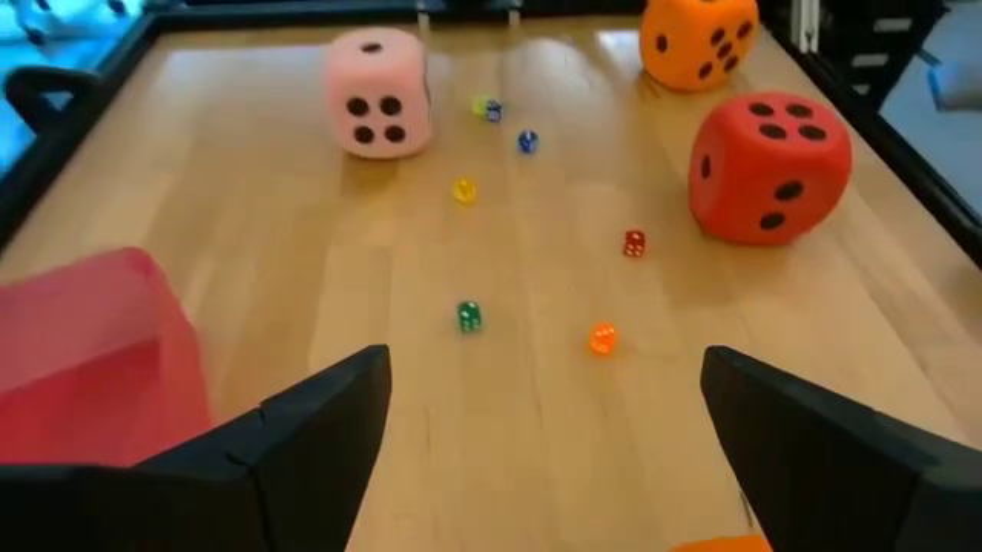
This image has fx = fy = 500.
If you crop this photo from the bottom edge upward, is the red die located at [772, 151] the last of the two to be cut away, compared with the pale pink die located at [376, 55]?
no
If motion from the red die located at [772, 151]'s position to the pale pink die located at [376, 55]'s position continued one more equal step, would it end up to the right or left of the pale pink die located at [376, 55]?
left
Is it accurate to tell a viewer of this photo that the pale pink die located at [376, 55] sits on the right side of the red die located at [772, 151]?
no
